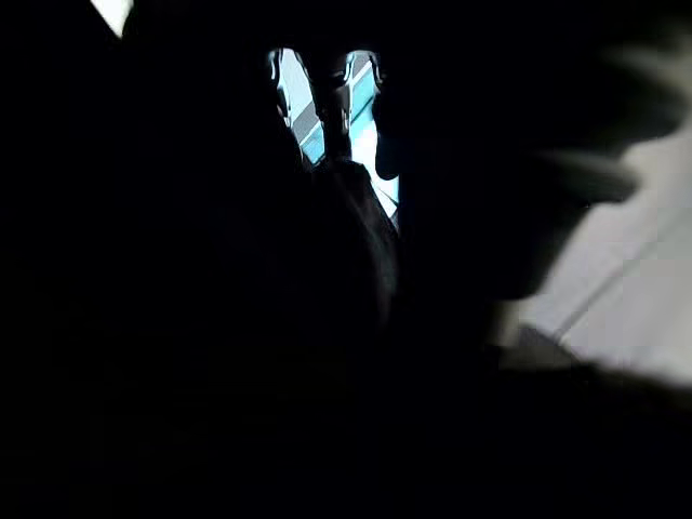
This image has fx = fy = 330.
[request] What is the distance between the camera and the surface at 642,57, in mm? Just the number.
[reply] 50
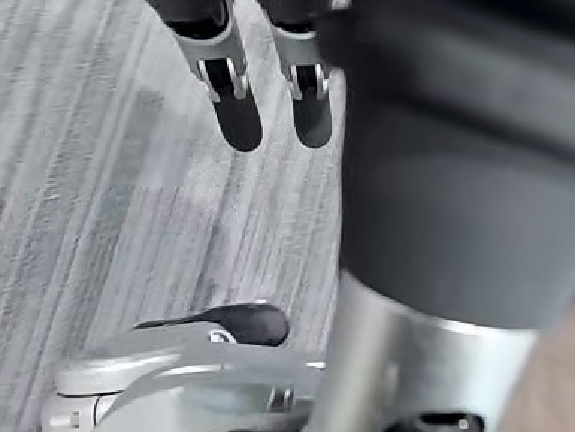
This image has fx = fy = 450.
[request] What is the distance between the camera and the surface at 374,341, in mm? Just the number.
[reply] 58
